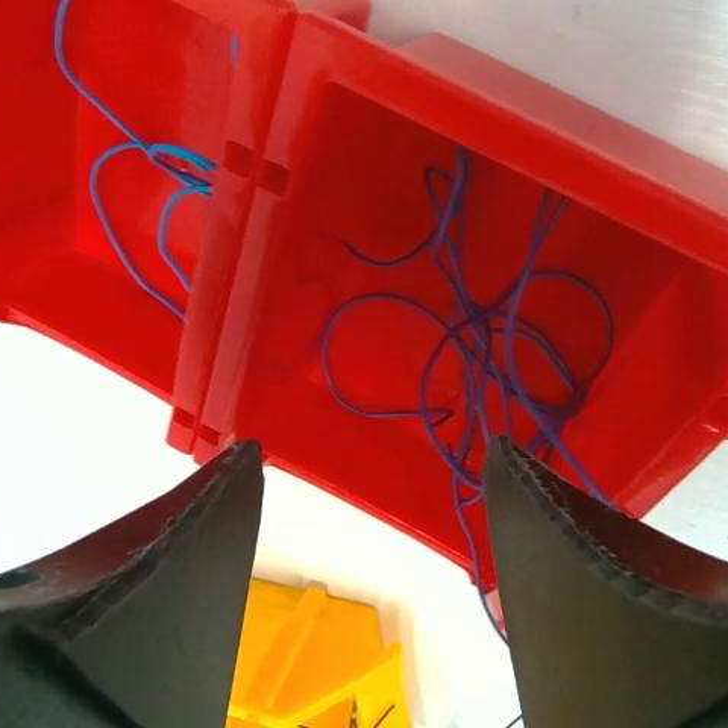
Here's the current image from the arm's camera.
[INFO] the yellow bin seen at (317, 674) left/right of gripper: left
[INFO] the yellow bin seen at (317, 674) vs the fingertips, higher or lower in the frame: lower
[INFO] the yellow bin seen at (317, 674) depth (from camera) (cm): 32
